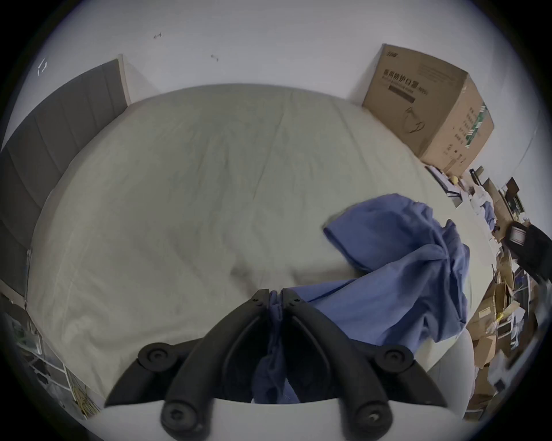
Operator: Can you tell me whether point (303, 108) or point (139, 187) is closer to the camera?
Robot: point (139, 187)
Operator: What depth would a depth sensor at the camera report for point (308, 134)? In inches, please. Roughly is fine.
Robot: 14
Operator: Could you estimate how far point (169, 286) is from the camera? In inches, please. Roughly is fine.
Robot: 6
